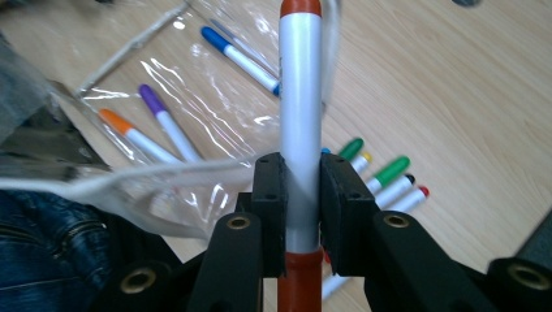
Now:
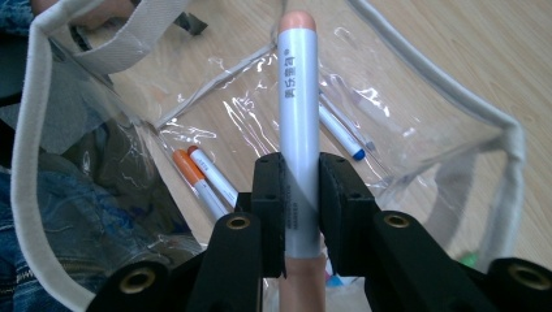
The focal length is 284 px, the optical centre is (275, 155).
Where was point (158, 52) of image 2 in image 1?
[70, 25]
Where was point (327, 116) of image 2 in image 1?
[240, 57]
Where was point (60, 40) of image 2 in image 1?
out of view
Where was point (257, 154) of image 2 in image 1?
[181, 105]
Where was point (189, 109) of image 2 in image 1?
[108, 74]
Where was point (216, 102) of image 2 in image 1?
[134, 62]
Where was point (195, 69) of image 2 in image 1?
[111, 36]
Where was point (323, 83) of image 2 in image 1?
[238, 32]
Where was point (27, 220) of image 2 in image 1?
out of view
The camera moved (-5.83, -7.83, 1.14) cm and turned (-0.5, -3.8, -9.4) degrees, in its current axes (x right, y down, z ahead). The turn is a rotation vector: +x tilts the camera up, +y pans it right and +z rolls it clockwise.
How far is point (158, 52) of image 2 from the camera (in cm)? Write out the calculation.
In image 1: (70, 25)
Lens distortion: small
With the camera's turn undone = (70, 25) rotated by (0.5, 3.8, 9.4) degrees = (119, -2)
Shift in y = -2 − 52 = -54 px
Pixels from centre = -2 − 155 = -157 px
Depth = (focal length × move down − pixels from centre × move ahead) ÷ shift = (284 × (-7.83) − (-157) × 1.14) ÷ (-54) = (-2223.72 − (-178.98)) ÷ (-54) = -2044.74 ÷ (-54) = 37.9 cm
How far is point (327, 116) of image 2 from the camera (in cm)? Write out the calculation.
In image 1: (240, 57)
Lens distortion: small
With the camera's turn undone = (240, 57) rotated by (0.5, 3.8, 9.4) degrees = (275, 52)
Shift in y = 52 − 116 = -64 px
Pixels from centre = 52 − 155 = -103 px
Depth = (focal length × move down − pixels from centre × move ahead) ÷ shift = (284 × (-7.83) − (-103) × 1.14) ÷ (-64) = (-2223.72 − (-117.42)) ÷ (-64) = -2106.3 ÷ (-64) = 32.9 cm
